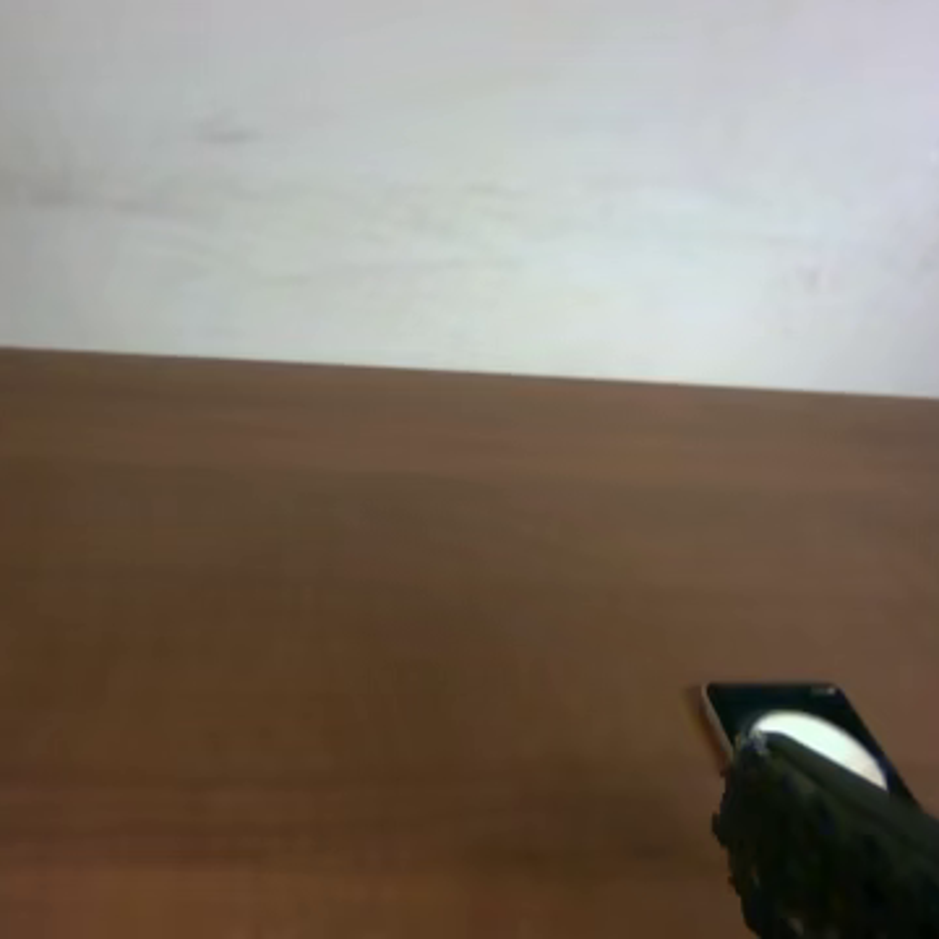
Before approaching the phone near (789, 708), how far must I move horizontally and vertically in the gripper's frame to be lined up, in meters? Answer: Right 0.210 m; down 0.205 m
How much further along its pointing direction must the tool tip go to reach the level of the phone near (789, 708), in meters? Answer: ~0.239 m
